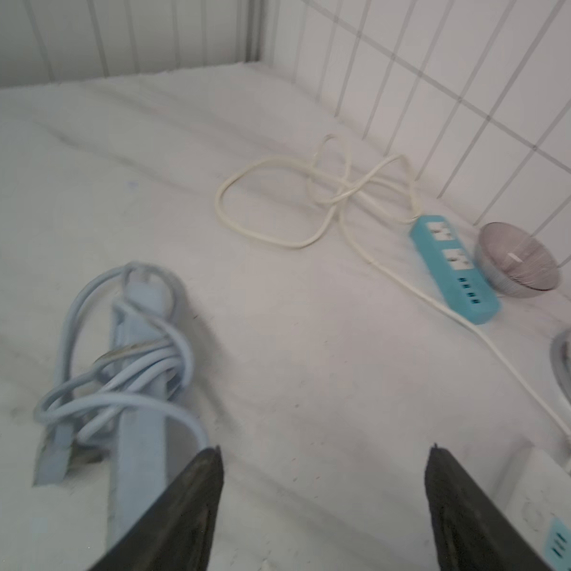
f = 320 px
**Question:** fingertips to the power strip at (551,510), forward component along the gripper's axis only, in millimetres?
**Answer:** Roughly 103 mm

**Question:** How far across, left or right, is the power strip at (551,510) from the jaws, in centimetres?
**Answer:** 19.3 cm right

